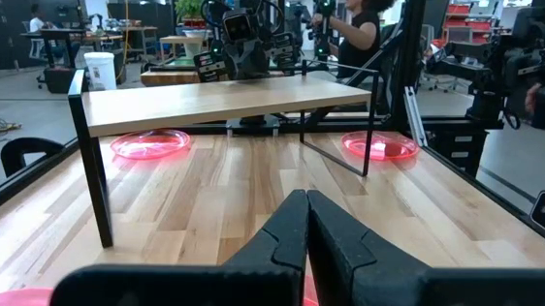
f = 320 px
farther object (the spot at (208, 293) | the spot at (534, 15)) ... the spot at (534, 15)
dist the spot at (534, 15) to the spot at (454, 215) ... 50.5 cm
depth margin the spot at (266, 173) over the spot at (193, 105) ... 17.2 cm
